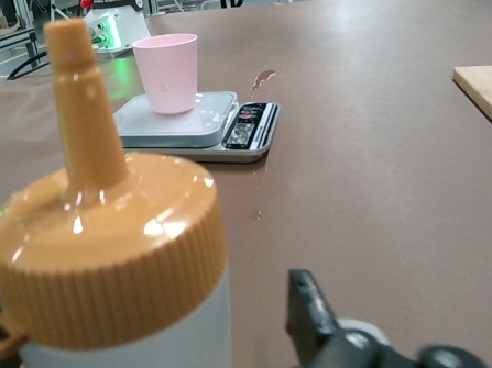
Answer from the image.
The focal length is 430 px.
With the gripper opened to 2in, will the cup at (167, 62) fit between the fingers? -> nope
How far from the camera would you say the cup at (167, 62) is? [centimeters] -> 46.6cm
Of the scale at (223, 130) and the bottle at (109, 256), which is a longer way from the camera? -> the scale
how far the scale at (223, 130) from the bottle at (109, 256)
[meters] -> 0.395m
